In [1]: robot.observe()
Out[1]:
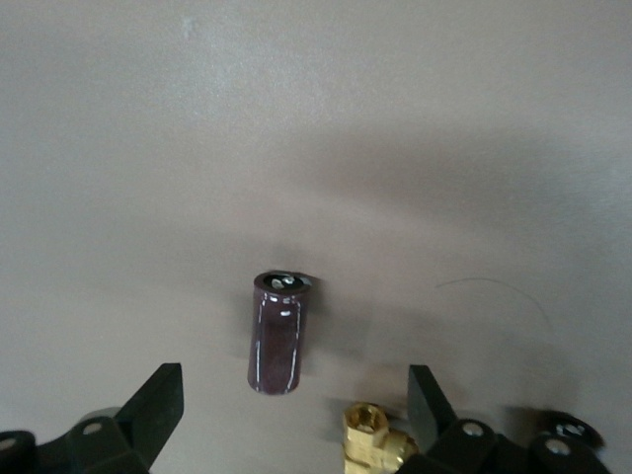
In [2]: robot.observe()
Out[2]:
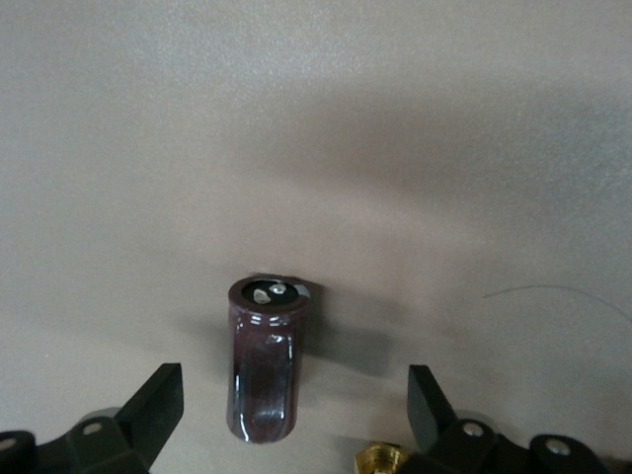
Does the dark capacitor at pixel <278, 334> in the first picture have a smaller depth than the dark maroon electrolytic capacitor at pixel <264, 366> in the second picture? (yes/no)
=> no
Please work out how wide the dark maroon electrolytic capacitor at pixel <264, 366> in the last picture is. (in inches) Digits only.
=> 1.0
